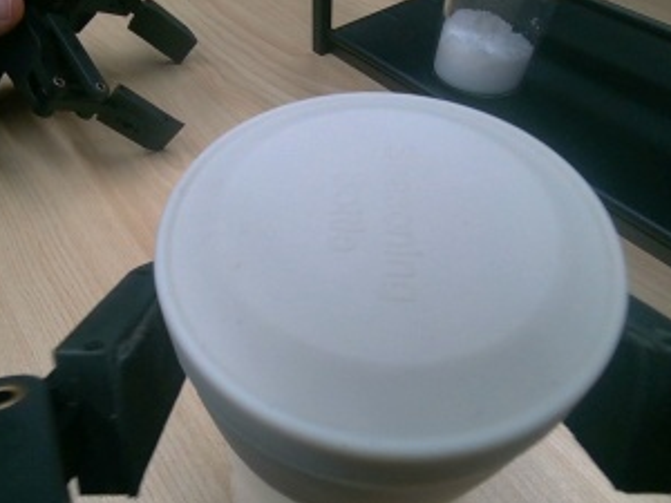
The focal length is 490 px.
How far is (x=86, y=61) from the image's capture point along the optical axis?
0.225 meters

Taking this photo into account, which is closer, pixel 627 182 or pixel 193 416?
pixel 193 416

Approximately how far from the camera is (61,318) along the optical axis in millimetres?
195

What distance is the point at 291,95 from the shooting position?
11.98 inches

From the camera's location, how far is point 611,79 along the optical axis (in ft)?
1.018

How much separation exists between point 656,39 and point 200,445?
0.386 m

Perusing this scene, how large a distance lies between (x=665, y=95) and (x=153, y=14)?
1.036 feet

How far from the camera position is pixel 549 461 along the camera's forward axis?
0.173 metres

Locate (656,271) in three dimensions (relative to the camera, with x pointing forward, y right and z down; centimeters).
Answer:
(22.7, 14.4, 0.9)

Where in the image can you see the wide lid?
(392, 260)

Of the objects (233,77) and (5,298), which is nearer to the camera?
(5,298)

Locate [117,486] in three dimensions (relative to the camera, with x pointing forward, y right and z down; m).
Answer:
(0.066, -0.030, 0.033)

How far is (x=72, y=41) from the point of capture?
224 mm

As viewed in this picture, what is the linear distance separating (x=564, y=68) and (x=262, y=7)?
0.736ft

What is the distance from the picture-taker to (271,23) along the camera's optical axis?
0.363 m

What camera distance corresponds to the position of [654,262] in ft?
0.757

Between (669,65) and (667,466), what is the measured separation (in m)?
0.337

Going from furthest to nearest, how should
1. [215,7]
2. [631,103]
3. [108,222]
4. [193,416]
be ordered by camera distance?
[215,7] → [631,103] → [108,222] → [193,416]
